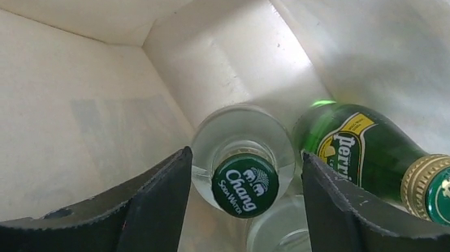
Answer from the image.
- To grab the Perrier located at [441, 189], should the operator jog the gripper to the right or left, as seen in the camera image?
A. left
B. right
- B. right
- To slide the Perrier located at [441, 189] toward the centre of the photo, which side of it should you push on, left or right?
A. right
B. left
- A. right
